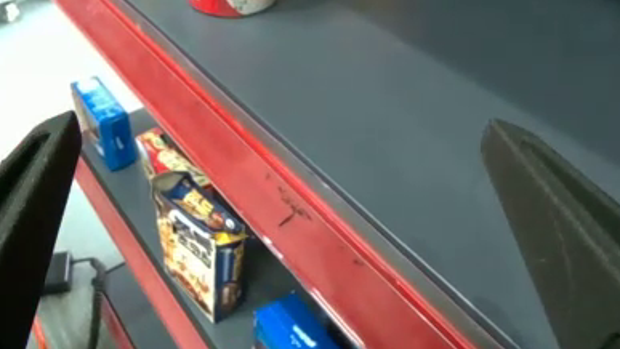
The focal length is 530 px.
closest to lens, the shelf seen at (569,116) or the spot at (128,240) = The shelf seen at (569,116).
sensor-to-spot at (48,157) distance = 9.8 cm.
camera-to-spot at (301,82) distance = 32.6 cm.
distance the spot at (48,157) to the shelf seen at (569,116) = 30.7 cm.
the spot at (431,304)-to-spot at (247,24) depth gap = 13.3 cm.
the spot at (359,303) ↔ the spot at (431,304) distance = 3.6 cm.
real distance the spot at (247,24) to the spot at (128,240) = 48.2 cm.
